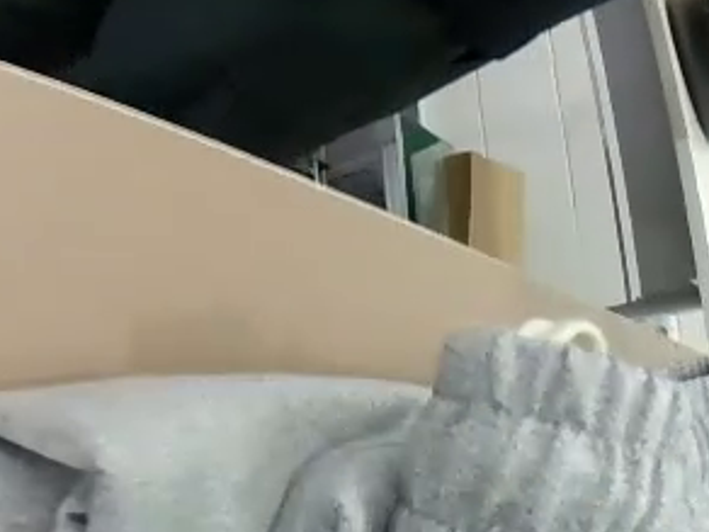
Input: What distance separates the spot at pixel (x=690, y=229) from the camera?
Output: 29.8 in
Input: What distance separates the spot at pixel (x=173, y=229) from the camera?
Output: 6.5 in
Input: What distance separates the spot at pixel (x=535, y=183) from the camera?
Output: 75.8 in
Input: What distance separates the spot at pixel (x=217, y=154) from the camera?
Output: 7.2 in
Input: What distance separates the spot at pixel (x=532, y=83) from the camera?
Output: 77.3 in
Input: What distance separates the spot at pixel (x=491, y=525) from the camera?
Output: 4.6 in
